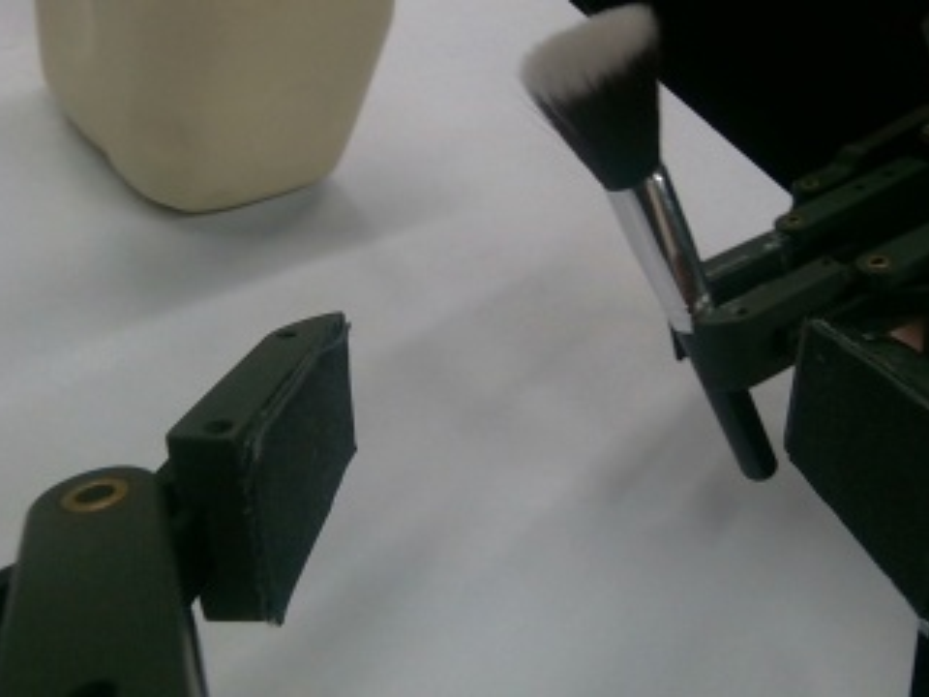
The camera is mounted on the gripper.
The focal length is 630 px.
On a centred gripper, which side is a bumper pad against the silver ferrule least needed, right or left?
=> left
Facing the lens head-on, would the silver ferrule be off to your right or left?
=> left
